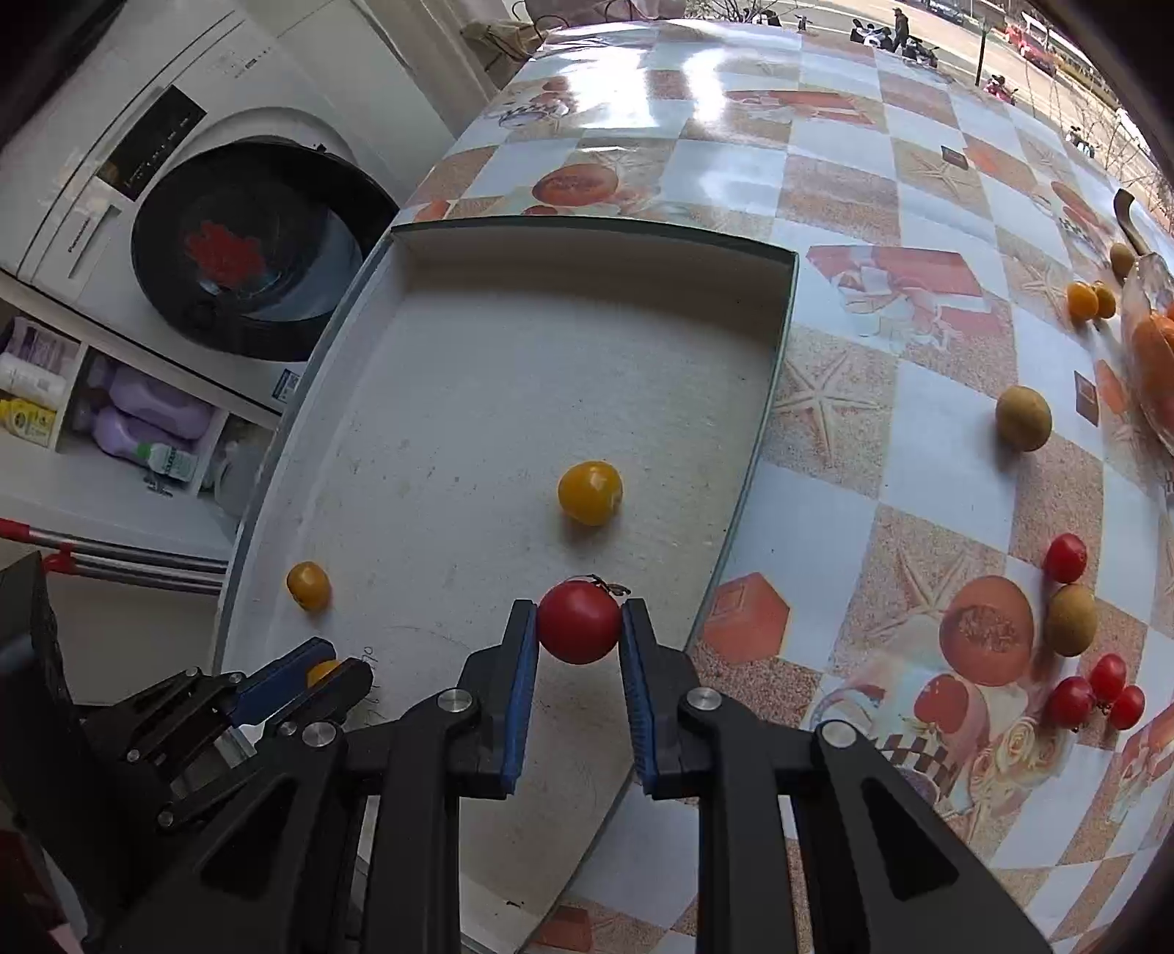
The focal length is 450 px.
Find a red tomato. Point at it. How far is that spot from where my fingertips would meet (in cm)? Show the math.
Where the fingertips would meet: at (579, 626), depth ≈ 12.9 cm
Red tomato: at (580, 624), depth ≈ 11.0 cm
Ahead = object depth − fingertip depth = 11.0 − 12.9 = -1.9 cm
Right of the fingertips ≈ 0.0 cm
Down from the fingertips ≈ -0.6 cm
Total distance = √(ahead² + right² + down²) = √((-1.9)² + 0.0² + (-0.6)²) = 2.0 cm
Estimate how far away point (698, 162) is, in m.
0.194
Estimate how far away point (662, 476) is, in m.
0.161
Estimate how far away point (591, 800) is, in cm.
14.1
